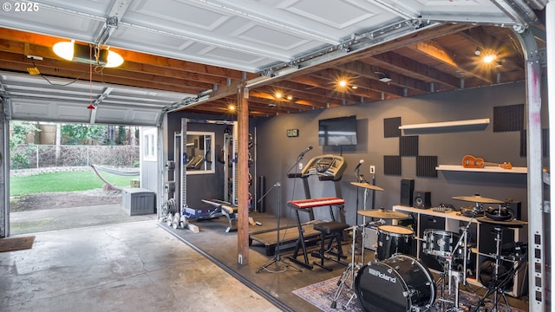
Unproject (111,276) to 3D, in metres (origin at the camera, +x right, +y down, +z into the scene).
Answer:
(-2.05, 1.49, 3.77)

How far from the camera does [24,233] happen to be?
5793 millimetres

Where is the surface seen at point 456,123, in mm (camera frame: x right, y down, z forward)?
(2401, -436, 4090)

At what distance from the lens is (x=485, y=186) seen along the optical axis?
3.92 meters

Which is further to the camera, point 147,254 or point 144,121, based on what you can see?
point 144,121

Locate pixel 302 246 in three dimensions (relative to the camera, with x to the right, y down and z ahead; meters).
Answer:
(0.35, 1.27, 4.27)

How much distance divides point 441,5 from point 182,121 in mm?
5493

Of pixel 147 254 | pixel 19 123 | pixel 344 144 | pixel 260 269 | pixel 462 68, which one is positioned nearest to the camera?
pixel 462 68

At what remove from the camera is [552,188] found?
125cm

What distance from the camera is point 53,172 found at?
40.1 ft

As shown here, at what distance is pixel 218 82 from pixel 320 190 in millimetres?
3238

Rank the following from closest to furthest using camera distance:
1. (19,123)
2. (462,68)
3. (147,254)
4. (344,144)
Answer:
(462,68) → (147,254) → (344,144) → (19,123)

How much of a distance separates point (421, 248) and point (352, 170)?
1967mm

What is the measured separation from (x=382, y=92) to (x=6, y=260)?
233 inches

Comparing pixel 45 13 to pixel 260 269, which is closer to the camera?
pixel 45 13

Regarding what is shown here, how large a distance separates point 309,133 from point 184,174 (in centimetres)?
280

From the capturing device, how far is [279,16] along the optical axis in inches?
80.6

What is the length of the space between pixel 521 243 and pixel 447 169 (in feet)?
4.23

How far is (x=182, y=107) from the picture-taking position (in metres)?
6.08

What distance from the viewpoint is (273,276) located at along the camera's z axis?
12.3 ft

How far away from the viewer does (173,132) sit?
699cm

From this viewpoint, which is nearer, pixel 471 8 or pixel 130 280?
pixel 471 8

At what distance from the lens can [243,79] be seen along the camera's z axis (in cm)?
397
